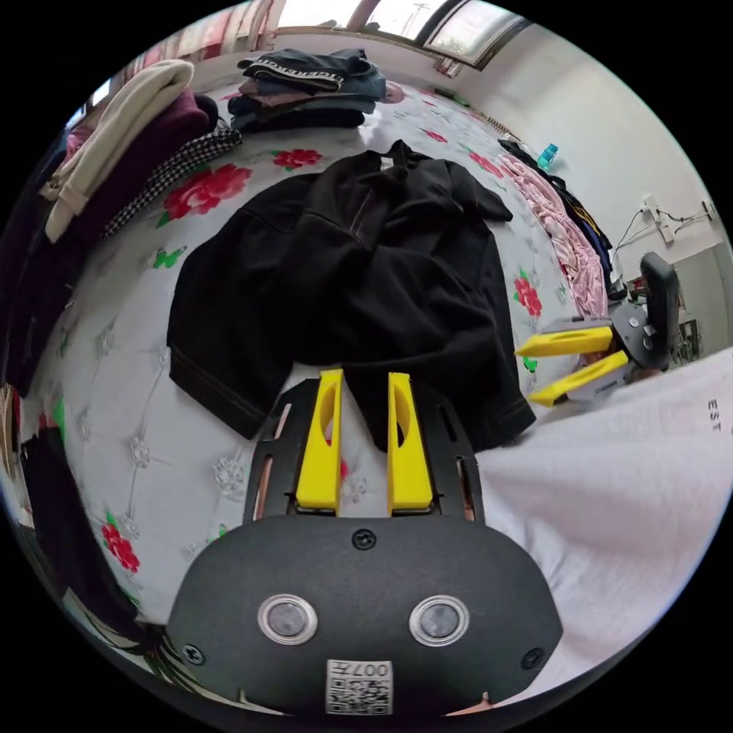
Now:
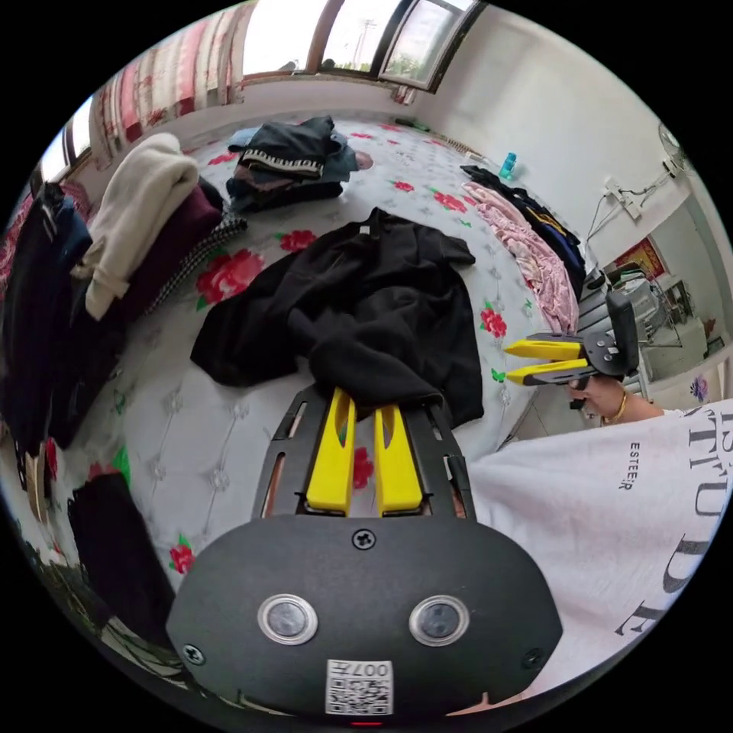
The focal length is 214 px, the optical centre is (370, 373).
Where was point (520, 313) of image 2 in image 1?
[554, 296]
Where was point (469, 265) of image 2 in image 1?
[504, 223]
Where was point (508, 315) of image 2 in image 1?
[543, 294]
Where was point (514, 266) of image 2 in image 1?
[549, 246]
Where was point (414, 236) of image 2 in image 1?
[447, 170]
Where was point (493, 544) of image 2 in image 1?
on the gripper
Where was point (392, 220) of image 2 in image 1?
[418, 157]
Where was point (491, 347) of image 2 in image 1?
[524, 324]
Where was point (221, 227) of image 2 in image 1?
[208, 137]
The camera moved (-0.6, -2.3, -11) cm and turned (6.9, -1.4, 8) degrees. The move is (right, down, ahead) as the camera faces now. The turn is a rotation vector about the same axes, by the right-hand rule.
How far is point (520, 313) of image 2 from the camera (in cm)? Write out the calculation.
In image 1: (554, 296)
Lens distortion: too large to triangulate
Depth ~ 45.8 cm
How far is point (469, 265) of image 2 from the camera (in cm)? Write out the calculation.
In image 1: (504, 223)
Lens distortion: too large to triangulate
Depth ~ 46.4 cm
